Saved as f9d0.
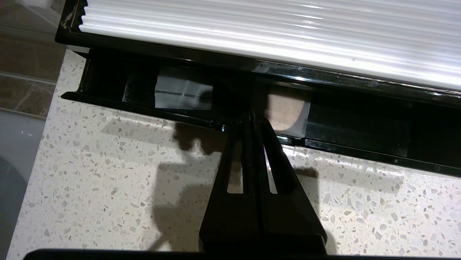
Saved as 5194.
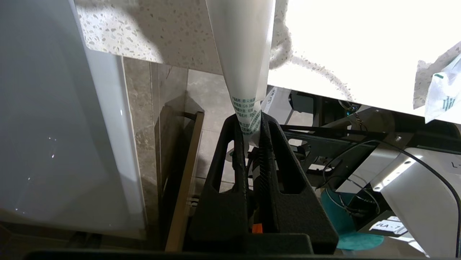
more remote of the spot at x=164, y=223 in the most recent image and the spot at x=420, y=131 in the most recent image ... The spot at x=164, y=223 in the most recent image.
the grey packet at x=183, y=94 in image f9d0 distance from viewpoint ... 15.3 cm.
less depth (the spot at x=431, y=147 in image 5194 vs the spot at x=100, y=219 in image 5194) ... The spot at x=431, y=147 in image 5194.
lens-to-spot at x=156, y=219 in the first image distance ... 16.8 cm.
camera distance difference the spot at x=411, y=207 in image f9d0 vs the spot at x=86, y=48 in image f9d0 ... 4.0 cm.
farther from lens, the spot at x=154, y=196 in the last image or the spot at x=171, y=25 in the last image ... The spot at x=154, y=196 in the last image.
